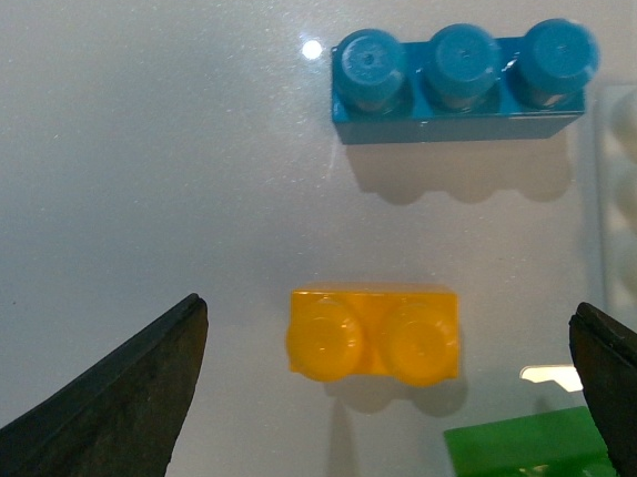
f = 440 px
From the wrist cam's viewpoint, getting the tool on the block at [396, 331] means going down.
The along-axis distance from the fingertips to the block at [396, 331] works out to 28 mm.
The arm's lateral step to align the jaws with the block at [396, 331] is 8 mm right.
